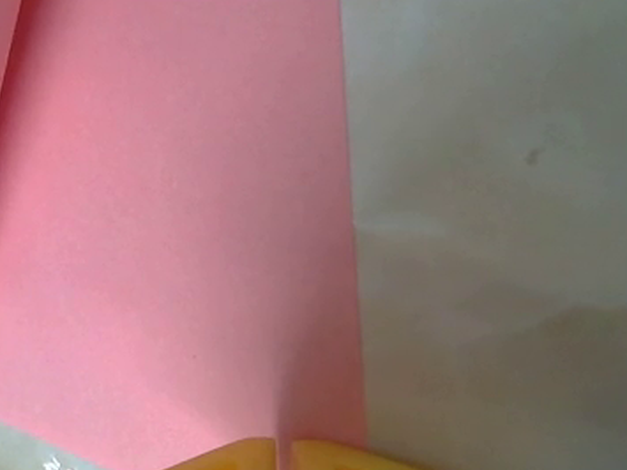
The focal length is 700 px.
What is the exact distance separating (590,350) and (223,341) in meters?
0.044

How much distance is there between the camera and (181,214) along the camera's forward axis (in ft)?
0.272

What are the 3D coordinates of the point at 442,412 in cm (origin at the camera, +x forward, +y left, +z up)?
(7.5, -1.4, -1.9)

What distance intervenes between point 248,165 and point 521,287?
0.100ft

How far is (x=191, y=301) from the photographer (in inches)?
3.49

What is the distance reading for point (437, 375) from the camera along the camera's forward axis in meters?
0.073

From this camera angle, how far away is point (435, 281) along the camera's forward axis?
0.068 metres

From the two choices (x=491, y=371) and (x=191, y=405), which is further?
(x=191, y=405)

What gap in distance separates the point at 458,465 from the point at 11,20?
6.9 centimetres

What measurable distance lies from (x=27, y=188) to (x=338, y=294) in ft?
0.163

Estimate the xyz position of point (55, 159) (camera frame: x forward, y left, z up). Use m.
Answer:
(0.090, 0.034, 0.010)

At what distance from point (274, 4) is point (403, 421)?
1.83 inches

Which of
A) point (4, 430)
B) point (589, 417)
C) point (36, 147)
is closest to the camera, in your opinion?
point (589, 417)

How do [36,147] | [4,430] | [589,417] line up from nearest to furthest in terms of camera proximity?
[589,417] < [36,147] < [4,430]

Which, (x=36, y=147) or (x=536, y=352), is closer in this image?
(x=536, y=352)

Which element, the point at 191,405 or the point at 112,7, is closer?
the point at 112,7

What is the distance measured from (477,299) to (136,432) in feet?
0.213

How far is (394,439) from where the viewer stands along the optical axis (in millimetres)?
80

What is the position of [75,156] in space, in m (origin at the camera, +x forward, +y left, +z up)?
(0.088, 0.031, 0.010)

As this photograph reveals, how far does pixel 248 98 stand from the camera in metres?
0.070

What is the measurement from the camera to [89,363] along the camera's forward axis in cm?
10.8

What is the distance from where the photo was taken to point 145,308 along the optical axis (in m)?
0.094

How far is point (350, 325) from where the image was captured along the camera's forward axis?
77 millimetres
